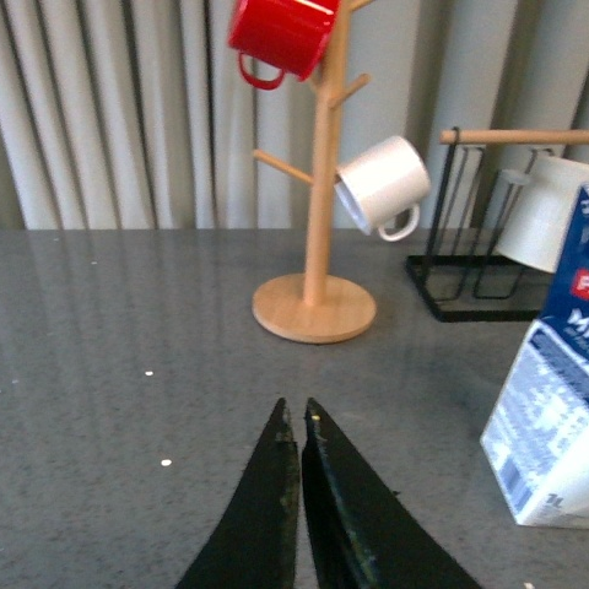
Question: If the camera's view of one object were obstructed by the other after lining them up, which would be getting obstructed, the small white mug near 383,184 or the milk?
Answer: the small white mug

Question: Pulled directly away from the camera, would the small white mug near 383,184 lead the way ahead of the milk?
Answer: yes

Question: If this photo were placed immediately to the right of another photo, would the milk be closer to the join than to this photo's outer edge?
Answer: no

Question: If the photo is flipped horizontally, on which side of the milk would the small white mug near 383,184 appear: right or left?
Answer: right

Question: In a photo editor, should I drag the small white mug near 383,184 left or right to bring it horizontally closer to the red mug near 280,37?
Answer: left

